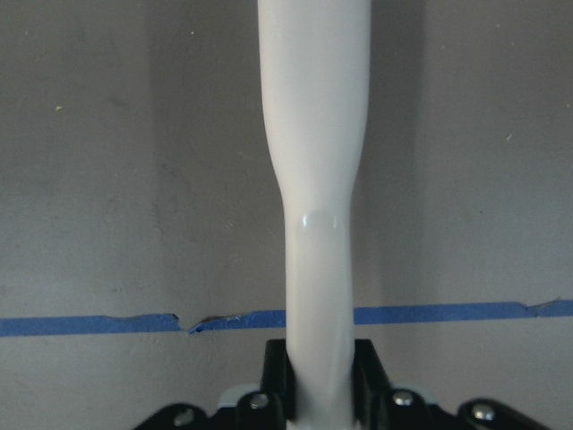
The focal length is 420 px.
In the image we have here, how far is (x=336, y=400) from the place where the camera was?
0.146 m

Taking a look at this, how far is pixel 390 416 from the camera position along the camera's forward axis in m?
0.107

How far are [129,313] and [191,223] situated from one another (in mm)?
58

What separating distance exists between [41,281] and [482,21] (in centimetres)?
26.0

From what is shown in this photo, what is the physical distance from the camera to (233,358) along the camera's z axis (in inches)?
8.87

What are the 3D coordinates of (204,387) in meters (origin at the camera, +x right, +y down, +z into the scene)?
(-0.045, 0.093, 0.227)

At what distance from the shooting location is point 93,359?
221 mm

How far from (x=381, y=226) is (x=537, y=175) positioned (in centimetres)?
8.7

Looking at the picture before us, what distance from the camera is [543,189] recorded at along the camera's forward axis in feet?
0.726

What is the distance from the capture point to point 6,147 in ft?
0.669

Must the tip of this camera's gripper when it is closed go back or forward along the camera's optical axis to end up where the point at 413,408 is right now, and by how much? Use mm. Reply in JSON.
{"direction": "back", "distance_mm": 52}

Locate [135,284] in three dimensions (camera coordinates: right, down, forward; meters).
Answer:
(-0.079, 0.035, 0.217)

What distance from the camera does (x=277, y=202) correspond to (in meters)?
0.215

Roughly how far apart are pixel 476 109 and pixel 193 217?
155 millimetres

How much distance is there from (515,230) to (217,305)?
0.541 feet

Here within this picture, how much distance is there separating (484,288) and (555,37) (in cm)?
13.5

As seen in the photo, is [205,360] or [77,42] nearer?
[77,42]

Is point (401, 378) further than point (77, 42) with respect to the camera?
Yes

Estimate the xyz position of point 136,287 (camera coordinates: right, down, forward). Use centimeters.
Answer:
(-7.9, 3.7, 21.7)

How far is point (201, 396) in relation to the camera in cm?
22.7

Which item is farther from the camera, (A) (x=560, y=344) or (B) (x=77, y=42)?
(A) (x=560, y=344)

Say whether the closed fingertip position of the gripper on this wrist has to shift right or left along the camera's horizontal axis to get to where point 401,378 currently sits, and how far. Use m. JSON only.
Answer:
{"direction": "right", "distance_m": 0.051}

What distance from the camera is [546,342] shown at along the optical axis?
234mm

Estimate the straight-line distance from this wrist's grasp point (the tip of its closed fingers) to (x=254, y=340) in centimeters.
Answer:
7.1

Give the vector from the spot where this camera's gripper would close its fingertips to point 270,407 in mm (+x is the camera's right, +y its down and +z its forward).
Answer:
(-17, -7, -50)
